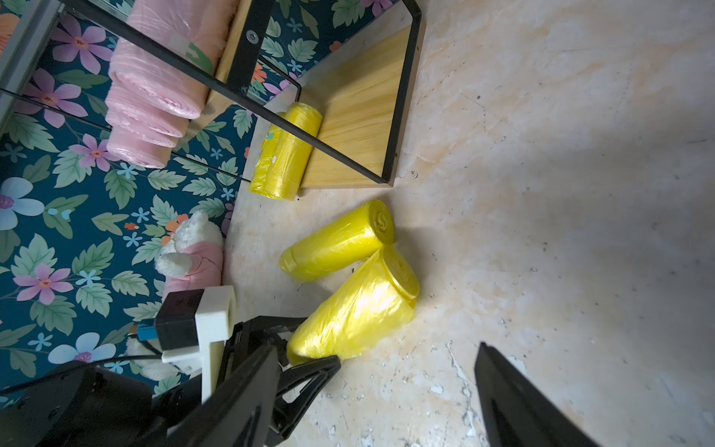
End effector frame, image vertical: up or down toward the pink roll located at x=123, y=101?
Up.

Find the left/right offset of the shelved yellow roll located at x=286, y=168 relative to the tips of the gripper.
Left by 0.125m.

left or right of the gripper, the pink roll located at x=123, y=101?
Left.

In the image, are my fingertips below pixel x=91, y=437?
No.

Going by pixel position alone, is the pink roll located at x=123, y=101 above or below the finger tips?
Above.

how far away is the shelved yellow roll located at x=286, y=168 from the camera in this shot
0.370m.

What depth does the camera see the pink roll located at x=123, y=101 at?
0.189m.

